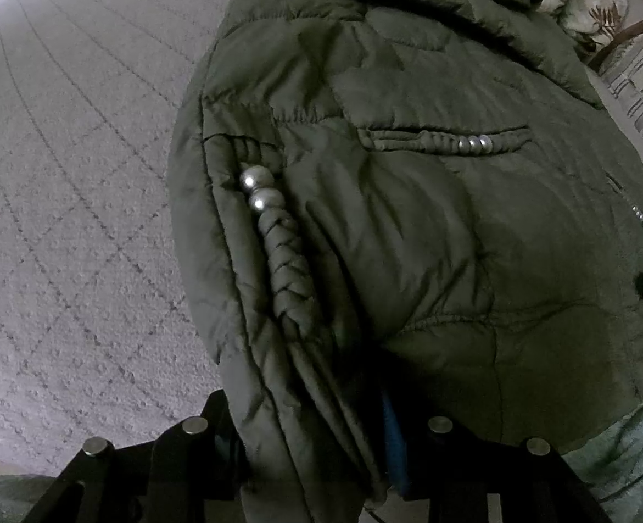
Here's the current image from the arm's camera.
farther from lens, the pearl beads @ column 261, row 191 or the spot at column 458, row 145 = The spot at column 458, row 145.
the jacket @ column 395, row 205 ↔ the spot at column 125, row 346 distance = 0.117 meters.
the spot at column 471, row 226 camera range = 0.133 meters.
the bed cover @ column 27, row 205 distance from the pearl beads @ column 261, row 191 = 0.127 meters.
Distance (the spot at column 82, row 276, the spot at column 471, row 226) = 0.166 meters.
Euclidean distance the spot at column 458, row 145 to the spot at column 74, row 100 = 0.221 meters.
